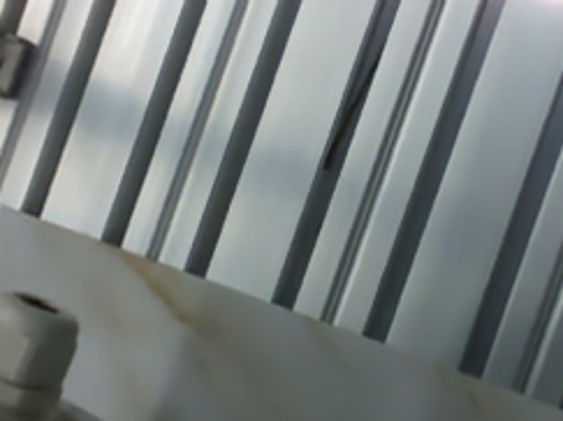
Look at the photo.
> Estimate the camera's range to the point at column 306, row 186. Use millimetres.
about 430 millimetres
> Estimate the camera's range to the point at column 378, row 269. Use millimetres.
about 421 millimetres
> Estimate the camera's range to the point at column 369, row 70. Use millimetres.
about 430 millimetres
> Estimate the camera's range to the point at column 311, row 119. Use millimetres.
about 431 millimetres
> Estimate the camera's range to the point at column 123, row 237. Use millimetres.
about 452 millimetres
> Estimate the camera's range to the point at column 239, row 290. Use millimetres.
about 435 millimetres
